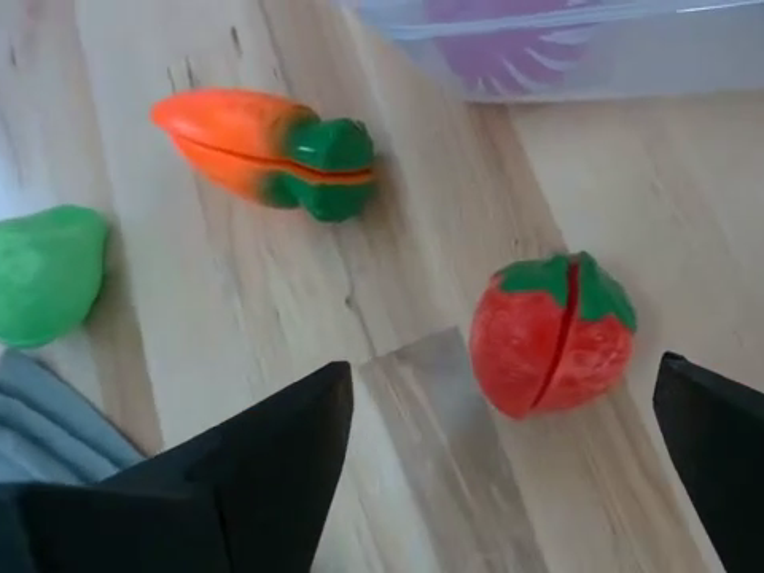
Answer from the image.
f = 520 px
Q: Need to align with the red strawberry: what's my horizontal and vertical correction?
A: 1.4 cm to the right and 0.2 cm up.
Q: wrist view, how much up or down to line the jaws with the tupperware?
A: 7.1 cm up.
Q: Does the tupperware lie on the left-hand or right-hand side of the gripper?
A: Right.
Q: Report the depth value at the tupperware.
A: Around 12.7 cm.
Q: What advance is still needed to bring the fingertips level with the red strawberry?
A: Around 1.9 cm.
